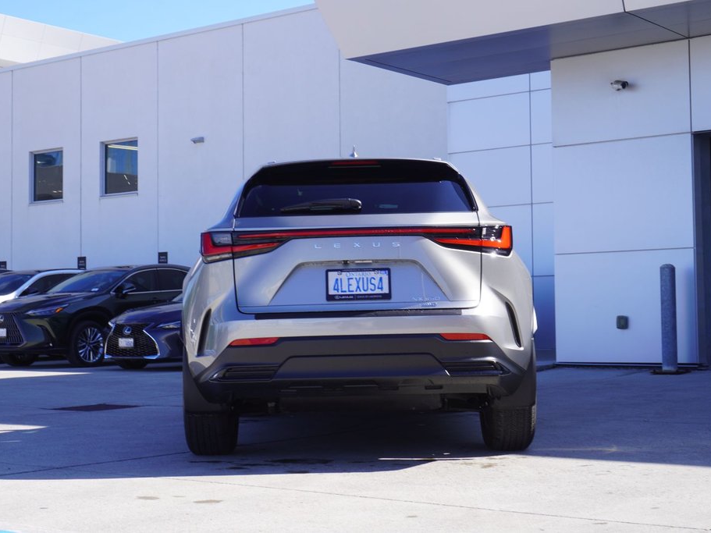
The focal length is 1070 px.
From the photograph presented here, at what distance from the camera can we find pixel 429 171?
634 centimetres

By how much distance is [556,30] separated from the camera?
12.5 metres

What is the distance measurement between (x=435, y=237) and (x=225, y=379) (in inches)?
54.8

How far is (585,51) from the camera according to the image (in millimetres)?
13654

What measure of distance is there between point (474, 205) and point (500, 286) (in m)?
0.50

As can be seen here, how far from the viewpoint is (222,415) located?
640 cm

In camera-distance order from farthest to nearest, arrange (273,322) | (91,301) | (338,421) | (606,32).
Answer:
(91,301), (606,32), (338,421), (273,322)

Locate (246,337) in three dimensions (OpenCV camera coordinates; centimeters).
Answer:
(-59, 38, 578)

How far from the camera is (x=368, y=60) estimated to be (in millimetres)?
13992

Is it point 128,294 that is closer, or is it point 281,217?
point 281,217

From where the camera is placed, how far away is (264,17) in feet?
71.1

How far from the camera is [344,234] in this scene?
587 centimetres

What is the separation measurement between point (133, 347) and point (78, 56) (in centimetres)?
1213

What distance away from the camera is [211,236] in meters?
5.96

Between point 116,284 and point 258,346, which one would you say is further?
point 116,284

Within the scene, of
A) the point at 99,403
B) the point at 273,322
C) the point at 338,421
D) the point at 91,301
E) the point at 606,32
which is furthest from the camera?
the point at 91,301

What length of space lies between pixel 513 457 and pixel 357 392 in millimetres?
1228

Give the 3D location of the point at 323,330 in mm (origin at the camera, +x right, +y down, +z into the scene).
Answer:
(-172, 345, 5751)

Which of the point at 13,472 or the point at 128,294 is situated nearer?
the point at 13,472

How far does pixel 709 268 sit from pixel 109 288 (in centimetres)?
933

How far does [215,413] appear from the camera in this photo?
6.20 m

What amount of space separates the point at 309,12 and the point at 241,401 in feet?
52.3

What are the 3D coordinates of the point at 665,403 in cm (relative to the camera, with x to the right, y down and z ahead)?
(270, 119, 929)
